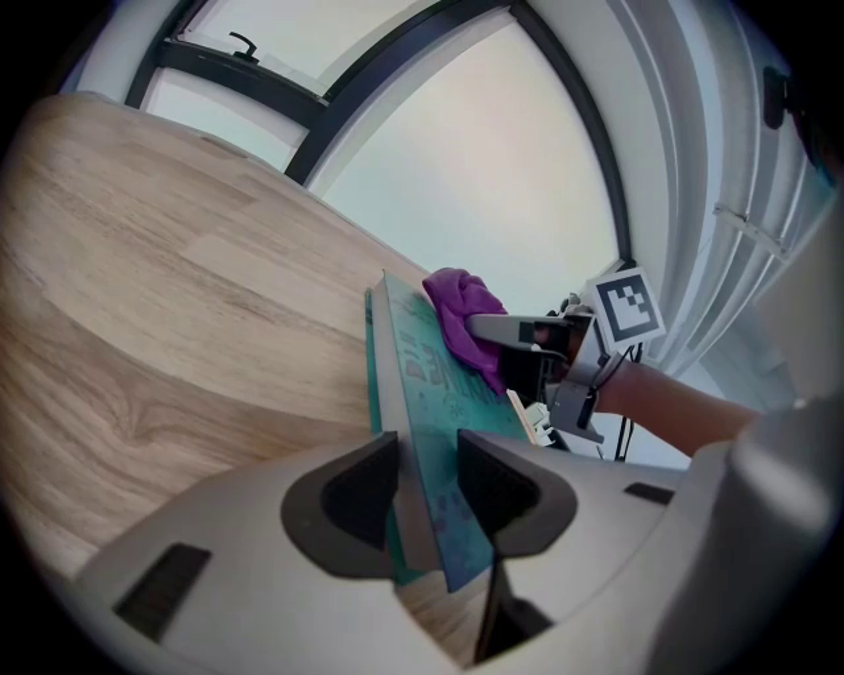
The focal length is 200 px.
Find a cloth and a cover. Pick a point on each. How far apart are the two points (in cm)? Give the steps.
Cloth: pixel (456, 311), depth ≈ 20.7 cm
Cover: pixel (420, 382), depth ≈ 13.6 cm
Gap in the image plane ≈ 7.0 cm
Depth gap = 20.7 − 13.6 = 7.1 cm
Total distance = √(gap in the image plane² + depth gap²) = √(7.0² + 7.1²) = 10.0 cm
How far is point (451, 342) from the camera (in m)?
0.196
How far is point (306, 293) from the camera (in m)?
0.151
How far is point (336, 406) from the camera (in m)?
0.112
